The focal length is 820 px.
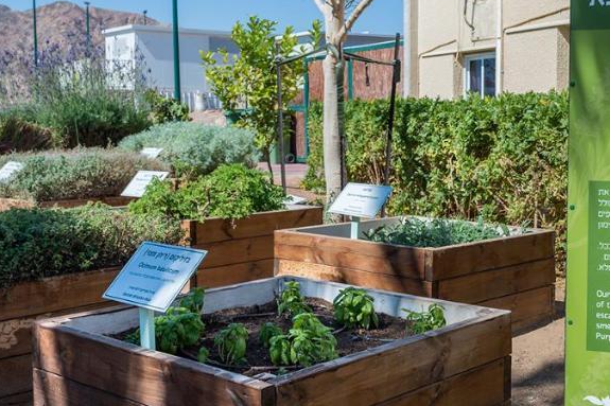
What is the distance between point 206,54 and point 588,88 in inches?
579

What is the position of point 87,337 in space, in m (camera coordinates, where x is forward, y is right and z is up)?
(3.34, -0.84, -0.53)

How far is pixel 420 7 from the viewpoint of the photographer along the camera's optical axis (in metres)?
14.7

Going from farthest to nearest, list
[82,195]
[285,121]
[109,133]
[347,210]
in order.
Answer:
[285,121]
[109,133]
[82,195]
[347,210]

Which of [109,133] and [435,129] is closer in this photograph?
[435,129]

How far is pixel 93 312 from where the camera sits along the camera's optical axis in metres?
3.82

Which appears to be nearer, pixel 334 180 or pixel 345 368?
pixel 345 368

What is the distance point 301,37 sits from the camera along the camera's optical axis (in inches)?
720

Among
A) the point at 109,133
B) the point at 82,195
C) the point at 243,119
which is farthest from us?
the point at 243,119

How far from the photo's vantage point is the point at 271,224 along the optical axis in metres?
6.83

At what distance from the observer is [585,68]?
92.7 inches

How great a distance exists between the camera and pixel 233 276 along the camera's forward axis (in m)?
6.59

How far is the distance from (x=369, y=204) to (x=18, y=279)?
214 cm

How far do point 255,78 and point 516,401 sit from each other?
38.1ft

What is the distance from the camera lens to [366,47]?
19041 millimetres

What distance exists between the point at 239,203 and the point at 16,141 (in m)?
5.08

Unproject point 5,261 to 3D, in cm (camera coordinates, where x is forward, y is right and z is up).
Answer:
(453, -156, -30)

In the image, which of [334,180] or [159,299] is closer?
[159,299]

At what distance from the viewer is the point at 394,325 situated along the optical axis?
3.94 metres

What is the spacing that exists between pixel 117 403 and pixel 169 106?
13.6 meters

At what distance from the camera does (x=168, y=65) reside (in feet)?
163

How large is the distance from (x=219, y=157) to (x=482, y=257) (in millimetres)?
5033

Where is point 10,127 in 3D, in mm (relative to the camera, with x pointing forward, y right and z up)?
(10614, -3614, 944)
